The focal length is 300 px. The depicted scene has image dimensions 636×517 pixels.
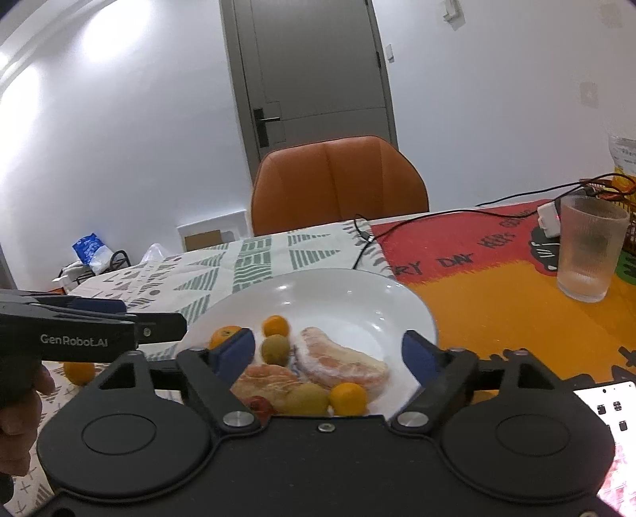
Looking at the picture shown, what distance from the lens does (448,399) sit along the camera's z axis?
0.063 m

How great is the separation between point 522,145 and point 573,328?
26.31 inches

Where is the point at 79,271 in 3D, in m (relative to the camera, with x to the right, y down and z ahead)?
(-1.744, 0.067, 1.555)

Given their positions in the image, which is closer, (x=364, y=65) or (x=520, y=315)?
(x=520, y=315)

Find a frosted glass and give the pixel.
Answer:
(588, 247)

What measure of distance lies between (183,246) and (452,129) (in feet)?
5.309

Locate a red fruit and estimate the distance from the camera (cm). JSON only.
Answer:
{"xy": [260, 404], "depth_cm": 17.3}

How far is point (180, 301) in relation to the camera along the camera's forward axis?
1.205ft

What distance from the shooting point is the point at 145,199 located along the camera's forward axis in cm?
160.9

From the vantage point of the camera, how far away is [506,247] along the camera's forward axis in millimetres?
376

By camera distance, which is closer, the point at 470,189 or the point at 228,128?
the point at 470,189

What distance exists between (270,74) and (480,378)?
1.777m

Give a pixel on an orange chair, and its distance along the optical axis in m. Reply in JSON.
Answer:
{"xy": [338, 179], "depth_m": 0.813}

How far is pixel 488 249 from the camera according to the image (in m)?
0.379

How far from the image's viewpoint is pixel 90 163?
1.447 m

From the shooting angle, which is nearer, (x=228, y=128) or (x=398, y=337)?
(x=398, y=337)

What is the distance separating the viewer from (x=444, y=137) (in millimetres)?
1093

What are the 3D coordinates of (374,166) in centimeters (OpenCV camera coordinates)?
(13.3, -26.7, 79.8)

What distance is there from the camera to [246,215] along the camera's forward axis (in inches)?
67.31

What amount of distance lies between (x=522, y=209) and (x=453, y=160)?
0.652 m

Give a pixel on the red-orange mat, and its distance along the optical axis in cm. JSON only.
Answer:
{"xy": [497, 286], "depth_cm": 29.5}

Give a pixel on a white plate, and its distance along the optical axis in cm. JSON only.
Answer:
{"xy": [358, 294], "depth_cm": 27.5}
